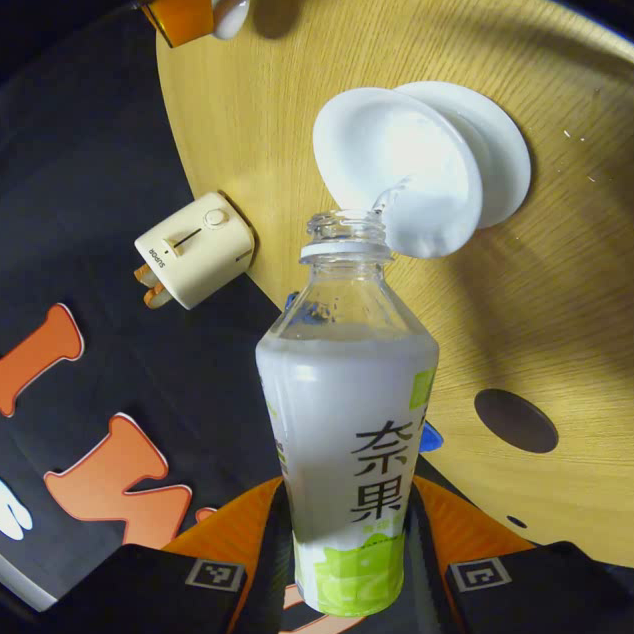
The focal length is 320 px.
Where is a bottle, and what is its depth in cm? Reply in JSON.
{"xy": [345, 413], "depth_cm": 8.2}
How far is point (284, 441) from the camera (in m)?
0.093
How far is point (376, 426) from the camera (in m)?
0.084
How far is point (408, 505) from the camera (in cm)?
11.1
